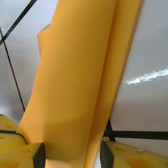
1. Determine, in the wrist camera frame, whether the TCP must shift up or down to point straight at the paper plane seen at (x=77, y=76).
Up.
